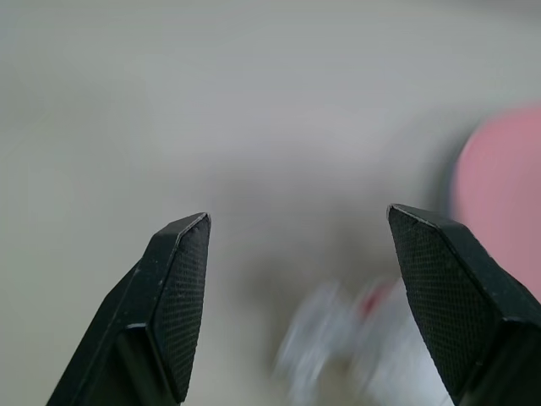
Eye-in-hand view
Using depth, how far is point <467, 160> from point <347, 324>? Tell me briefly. 12 cm or so.
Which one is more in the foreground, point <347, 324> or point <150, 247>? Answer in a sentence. It looks like point <150, 247> is nearer.
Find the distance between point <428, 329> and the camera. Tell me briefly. Depth: 8 cm.
